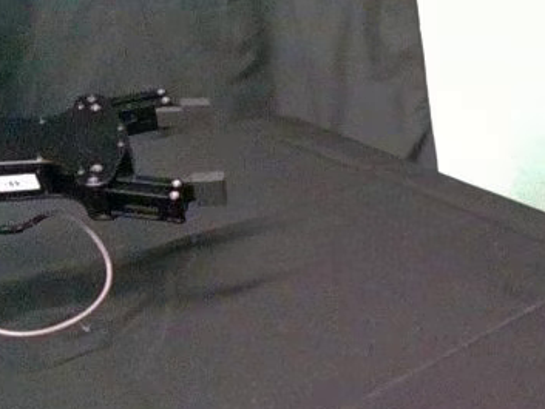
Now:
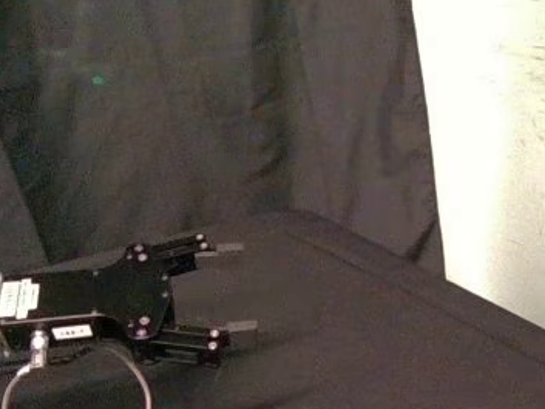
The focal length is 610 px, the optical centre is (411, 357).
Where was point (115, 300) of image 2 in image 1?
[63, 147]
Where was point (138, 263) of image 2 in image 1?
[90, 113]
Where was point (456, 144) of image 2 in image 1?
[450, 49]
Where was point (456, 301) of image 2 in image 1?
[448, 190]
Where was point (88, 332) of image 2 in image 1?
[35, 184]
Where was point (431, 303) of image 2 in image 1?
[422, 192]
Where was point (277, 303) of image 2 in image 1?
[257, 196]
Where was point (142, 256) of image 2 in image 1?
[95, 107]
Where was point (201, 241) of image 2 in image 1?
[162, 96]
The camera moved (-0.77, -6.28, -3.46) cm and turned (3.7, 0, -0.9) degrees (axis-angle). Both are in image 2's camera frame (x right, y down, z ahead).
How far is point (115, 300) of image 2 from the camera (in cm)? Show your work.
In image 1: (63, 147)
Lens distortion: small
Corrected for the turn = (63, 147) rotated by (-3.7, 0, 0.9) degrees = (73, 185)
Disparity in y = 185 - 300 = -115 px
Pixels from centre = 185 - 357 = -172 px
Depth = (focal length * move down - pixels from centre * move ahead) / disparity = (610 * (-6.28) - (-172) * (-3.46)) / (-115) = (-3830.8 - 595.12) / (-115) = -4425.92 / (-115) = 38.5 cm
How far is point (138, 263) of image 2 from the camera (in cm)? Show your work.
In image 1: (90, 113)
Lens distortion: small
Corrected for the turn = (90, 113) rotated by (-3.7, 0, 0.9) degrees = (101, 153)
Disparity in y = 153 - 263 = -110 px
Pixels from centre = 153 - 357 = -204 px
Depth = (focal length * move down - pixels from centre * move ahead) / disparity = (610 * (-6.28) - (-204) * (-3.46)) / (-110) = (-3830.8 - 705.84) / (-110) = -4536.64 / (-110) = 41.2 cm
